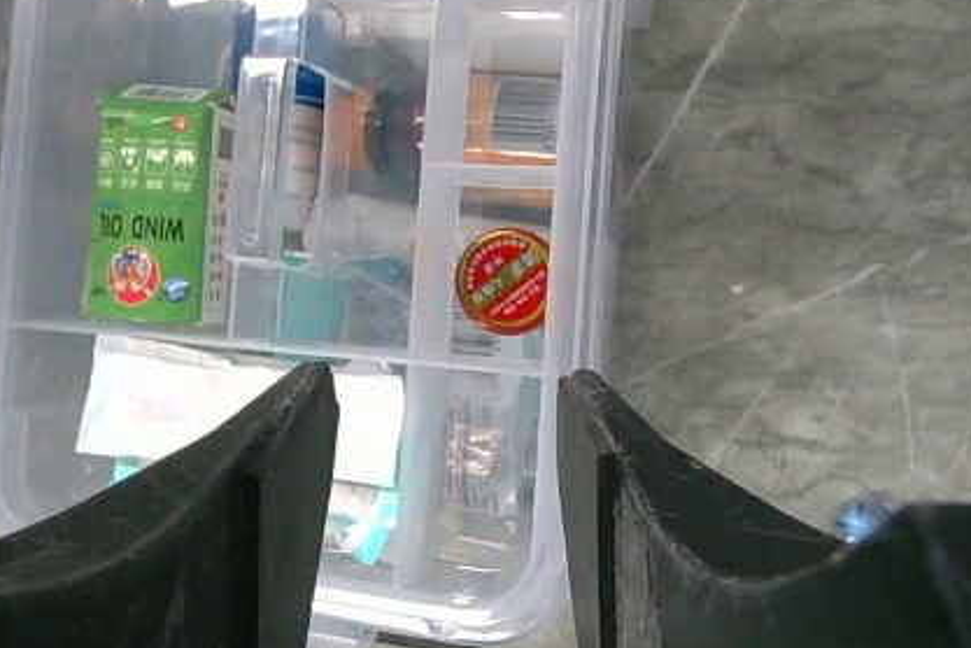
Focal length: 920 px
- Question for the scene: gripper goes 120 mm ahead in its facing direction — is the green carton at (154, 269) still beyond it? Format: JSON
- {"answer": false}
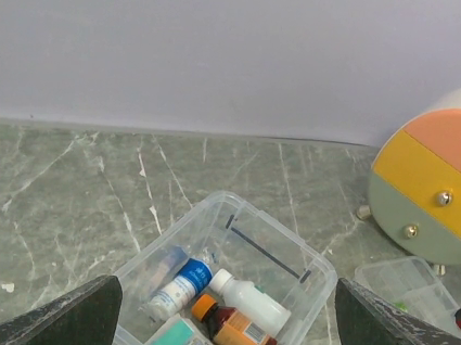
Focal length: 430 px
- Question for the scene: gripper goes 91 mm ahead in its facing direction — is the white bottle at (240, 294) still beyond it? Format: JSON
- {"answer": true}
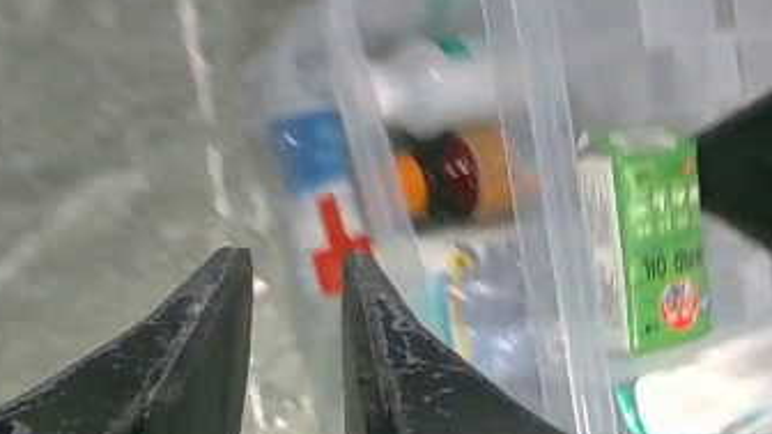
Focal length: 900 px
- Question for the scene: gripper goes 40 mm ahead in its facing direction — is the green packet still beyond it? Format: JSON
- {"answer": true}
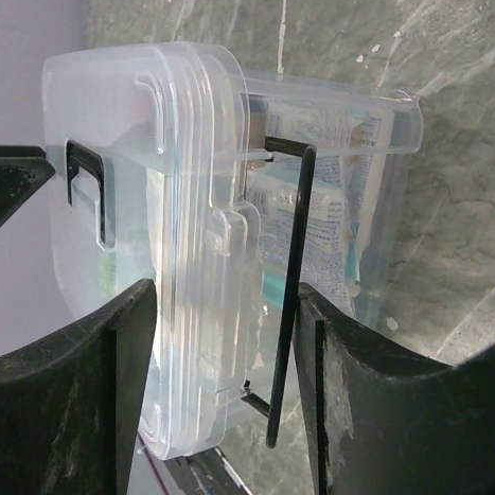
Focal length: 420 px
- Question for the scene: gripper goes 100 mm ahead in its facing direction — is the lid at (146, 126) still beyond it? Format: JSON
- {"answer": false}
